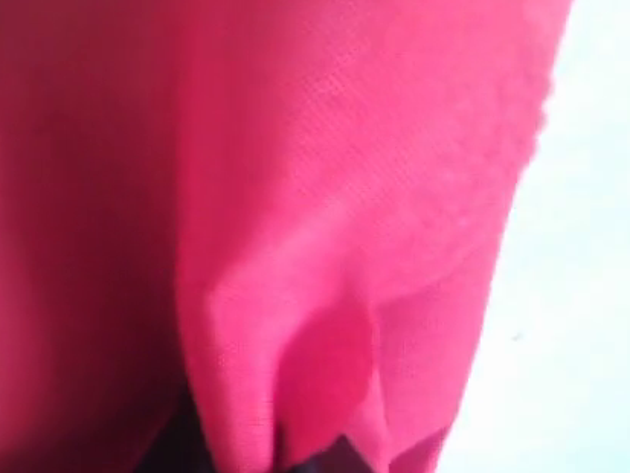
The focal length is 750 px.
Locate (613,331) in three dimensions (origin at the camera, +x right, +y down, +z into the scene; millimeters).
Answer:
(68, 22, 180)

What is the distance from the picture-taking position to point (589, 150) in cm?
14.2

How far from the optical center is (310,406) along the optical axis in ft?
0.348

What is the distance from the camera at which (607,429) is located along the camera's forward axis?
0.209 metres

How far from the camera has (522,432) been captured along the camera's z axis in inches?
7.71

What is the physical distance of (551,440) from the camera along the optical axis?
203 millimetres

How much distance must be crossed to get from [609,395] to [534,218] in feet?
0.242

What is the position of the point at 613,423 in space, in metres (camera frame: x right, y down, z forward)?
(0.078, 0.049, 0.207)

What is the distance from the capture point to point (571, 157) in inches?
5.56

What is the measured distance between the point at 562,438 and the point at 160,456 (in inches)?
5.58

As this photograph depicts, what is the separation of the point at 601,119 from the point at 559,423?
0.301ft

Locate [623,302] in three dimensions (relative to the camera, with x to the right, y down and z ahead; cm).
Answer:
(6.8, 1.5, 17.5)

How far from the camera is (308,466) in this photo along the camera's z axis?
89 millimetres

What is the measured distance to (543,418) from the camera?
195mm

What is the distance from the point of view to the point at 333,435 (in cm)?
10.2

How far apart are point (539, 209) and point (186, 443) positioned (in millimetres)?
84
